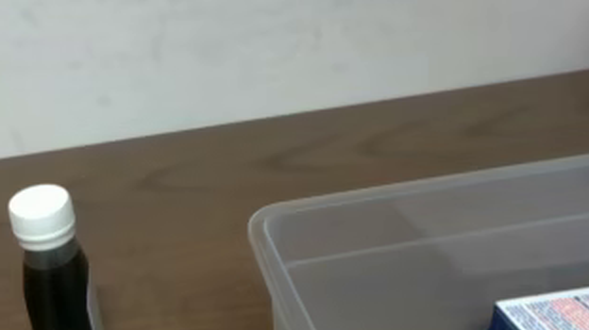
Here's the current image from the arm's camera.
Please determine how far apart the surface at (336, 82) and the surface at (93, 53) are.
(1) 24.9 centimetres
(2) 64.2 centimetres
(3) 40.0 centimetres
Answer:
1
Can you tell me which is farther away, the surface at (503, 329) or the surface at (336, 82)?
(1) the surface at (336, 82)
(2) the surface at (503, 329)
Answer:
1
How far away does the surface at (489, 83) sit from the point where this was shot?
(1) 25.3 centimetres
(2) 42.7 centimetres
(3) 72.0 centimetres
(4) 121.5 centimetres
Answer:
3
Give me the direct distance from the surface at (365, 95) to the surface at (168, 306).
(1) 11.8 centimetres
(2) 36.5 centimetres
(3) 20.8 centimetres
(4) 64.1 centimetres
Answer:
2
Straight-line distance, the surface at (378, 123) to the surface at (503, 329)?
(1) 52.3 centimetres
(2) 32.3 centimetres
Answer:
2
